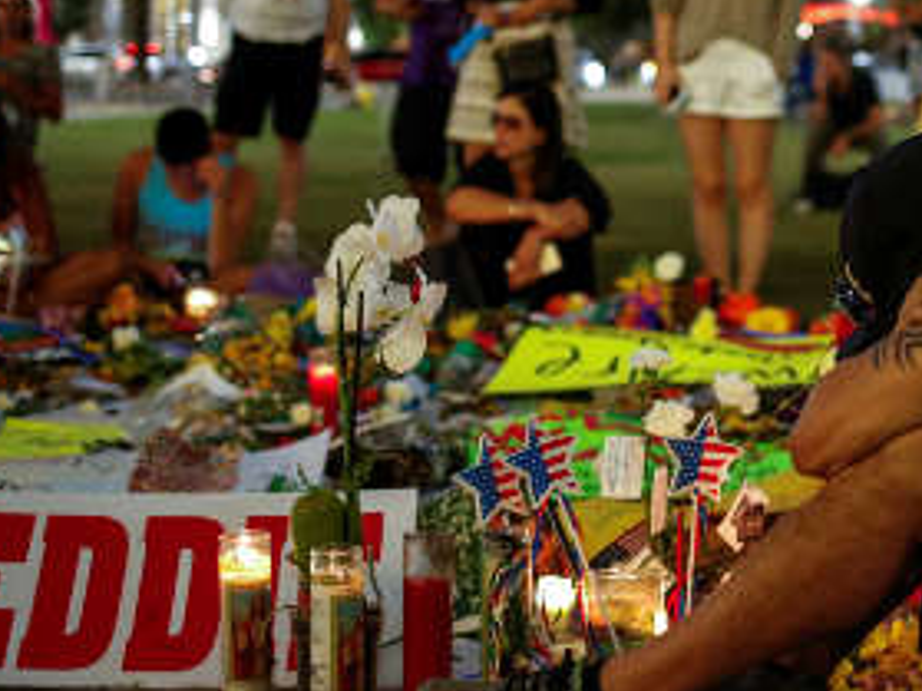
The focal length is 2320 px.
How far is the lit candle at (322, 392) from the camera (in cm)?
604.3
